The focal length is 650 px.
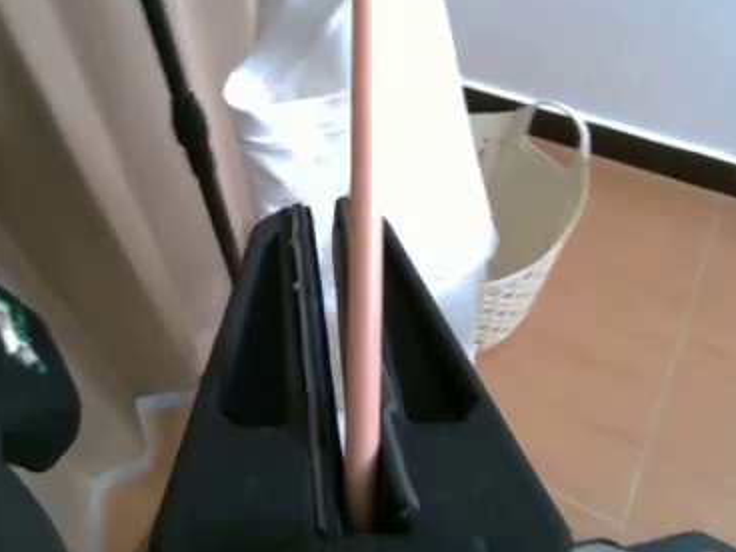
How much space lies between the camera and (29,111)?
666 mm

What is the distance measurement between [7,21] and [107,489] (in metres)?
0.918

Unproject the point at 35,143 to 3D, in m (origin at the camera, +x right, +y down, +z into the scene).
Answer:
(-0.385, -0.155, 0.704)

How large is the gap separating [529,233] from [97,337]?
0.843 meters

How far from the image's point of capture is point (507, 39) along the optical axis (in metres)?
1.554

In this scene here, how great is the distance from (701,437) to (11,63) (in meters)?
1.270

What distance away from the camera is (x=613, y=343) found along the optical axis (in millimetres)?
1395

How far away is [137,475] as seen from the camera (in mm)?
1228

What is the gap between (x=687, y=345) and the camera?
1.391 m

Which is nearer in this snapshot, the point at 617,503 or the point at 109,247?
the point at 109,247

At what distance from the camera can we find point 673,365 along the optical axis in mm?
1365

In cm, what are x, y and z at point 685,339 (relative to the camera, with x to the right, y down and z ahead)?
(61.8, 12.2, 139.7)

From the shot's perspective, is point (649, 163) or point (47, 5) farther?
point (649, 163)

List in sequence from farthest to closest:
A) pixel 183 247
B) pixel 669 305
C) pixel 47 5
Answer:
pixel 669 305
pixel 183 247
pixel 47 5

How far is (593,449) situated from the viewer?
126.8cm

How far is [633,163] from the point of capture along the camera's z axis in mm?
1650

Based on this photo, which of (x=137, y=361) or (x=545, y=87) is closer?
(x=137, y=361)

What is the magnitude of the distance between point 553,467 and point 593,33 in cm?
90.1

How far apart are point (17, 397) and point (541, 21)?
1.352 m

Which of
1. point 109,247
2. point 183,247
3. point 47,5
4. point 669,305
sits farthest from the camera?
point 669,305

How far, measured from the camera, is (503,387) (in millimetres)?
1333

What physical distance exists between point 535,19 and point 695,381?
819 mm

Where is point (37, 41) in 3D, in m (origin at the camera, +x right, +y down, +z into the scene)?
(-0.339, -0.243, 0.621)
